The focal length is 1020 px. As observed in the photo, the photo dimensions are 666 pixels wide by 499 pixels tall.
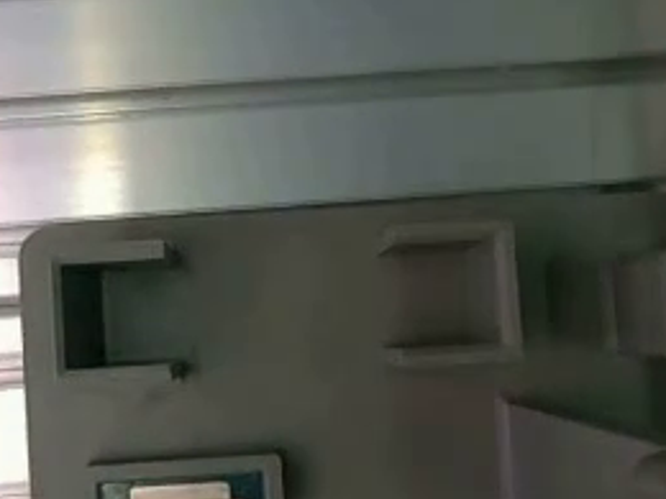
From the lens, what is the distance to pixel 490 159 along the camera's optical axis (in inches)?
12.58

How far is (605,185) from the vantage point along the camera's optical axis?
1.064 feet

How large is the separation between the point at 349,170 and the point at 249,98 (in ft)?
0.126

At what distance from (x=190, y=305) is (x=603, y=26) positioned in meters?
0.157

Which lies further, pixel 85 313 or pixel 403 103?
pixel 403 103

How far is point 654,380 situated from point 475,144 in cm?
9.1

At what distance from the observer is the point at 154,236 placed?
0.306m

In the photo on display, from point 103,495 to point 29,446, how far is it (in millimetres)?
30

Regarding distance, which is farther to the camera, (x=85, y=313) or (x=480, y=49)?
(x=480, y=49)

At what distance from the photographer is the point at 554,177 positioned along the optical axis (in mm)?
321

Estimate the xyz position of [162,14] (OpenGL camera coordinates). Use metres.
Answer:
(-0.053, 0.073, -0.315)

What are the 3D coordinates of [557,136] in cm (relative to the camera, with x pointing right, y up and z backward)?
(7.0, 3.5, -32.2)

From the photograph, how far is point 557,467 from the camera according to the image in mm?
258

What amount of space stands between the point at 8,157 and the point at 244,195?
7.3 cm

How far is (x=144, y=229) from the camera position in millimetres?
307

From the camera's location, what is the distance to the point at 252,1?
1.042 feet

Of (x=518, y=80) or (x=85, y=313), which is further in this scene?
(x=518, y=80)

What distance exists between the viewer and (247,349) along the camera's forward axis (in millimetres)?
304

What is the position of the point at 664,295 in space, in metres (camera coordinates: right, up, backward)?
(0.089, -0.012, -0.274)

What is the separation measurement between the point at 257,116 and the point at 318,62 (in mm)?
26

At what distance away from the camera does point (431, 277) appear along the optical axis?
30.9cm
